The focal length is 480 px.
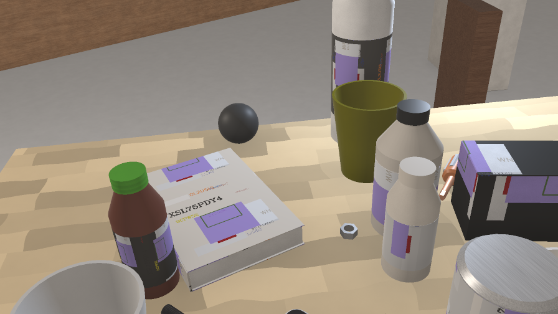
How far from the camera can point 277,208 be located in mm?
513

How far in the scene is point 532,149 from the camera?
1.597 feet

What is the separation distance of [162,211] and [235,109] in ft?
0.86

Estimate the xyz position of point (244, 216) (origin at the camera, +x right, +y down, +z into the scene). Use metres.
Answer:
(-0.036, 0.062, 0.504)

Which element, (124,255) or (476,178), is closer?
(124,255)

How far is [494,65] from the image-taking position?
2.70 metres

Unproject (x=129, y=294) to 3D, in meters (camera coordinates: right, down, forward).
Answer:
(-0.108, 0.099, 0.350)

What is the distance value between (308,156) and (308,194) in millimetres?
84

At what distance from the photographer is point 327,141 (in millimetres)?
679

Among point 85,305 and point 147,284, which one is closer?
point 85,305

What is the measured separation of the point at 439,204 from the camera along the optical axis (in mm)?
418

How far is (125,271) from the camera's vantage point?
13.48 inches

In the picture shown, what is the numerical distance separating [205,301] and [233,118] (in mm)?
277

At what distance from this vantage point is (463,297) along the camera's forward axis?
299mm

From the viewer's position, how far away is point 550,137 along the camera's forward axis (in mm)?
661

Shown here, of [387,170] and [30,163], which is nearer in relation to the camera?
[387,170]

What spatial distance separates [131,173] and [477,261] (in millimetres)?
269
